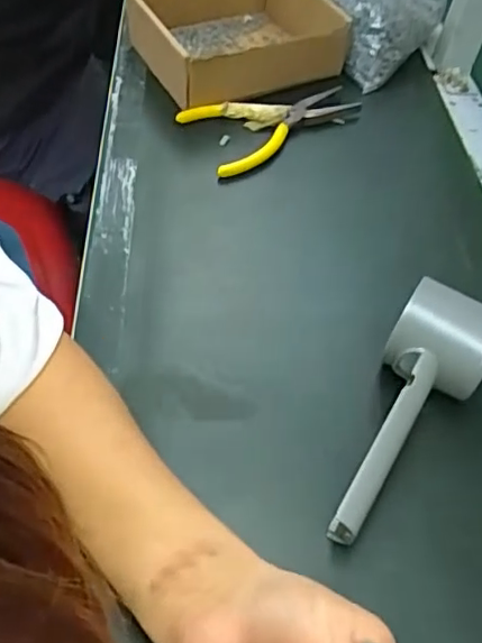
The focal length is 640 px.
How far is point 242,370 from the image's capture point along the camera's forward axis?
15.49 inches

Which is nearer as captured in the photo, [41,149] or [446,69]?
[446,69]

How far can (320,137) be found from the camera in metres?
0.546

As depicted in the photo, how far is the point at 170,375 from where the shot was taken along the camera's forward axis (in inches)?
15.15

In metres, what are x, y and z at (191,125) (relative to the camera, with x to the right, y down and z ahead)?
(-0.043, -0.171, 0.542)

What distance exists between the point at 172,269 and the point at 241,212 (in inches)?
3.21

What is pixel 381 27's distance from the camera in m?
0.559

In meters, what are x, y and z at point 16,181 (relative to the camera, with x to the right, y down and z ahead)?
(-0.327, -0.205, 0.902)

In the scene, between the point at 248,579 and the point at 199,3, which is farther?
the point at 199,3

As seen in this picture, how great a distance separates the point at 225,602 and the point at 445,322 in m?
0.186

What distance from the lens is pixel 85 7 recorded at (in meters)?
0.781

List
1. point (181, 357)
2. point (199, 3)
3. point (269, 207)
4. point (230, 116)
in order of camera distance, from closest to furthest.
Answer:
point (181, 357), point (269, 207), point (230, 116), point (199, 3)

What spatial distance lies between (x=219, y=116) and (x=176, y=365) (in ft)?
0.847

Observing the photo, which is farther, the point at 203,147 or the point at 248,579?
the point at 203,147

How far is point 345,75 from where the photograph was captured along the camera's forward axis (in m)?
0.601

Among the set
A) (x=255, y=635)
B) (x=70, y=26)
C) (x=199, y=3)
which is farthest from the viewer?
(x=70, y=26)

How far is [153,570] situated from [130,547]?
1.4 cm

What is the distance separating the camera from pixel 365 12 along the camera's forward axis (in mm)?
566

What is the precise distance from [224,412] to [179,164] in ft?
0.758

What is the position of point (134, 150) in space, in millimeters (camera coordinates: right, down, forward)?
(-88, -141, 516)

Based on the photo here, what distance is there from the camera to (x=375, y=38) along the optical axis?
56.3 centimetres

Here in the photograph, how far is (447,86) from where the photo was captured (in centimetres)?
59.4

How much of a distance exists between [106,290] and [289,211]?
16.3cm
